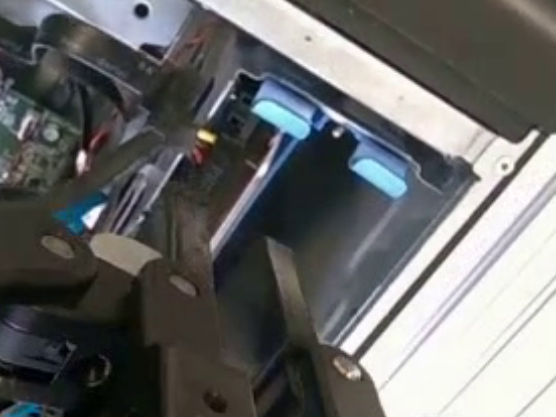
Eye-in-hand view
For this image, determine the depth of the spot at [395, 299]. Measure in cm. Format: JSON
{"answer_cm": 23.0}

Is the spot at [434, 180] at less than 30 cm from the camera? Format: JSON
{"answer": true}

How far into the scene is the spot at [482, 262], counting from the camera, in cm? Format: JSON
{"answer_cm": 41.3}

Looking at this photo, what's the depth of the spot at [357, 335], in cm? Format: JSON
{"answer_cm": 23.5}

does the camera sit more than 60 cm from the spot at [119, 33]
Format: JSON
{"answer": false}

